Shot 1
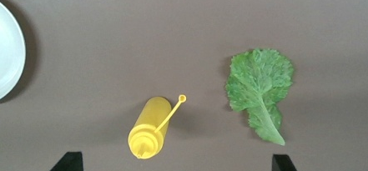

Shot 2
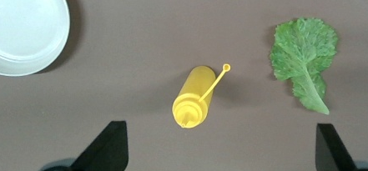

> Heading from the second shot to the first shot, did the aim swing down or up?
Up.
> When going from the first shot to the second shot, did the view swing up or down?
Down.
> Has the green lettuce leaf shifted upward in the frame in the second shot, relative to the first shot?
Yes.
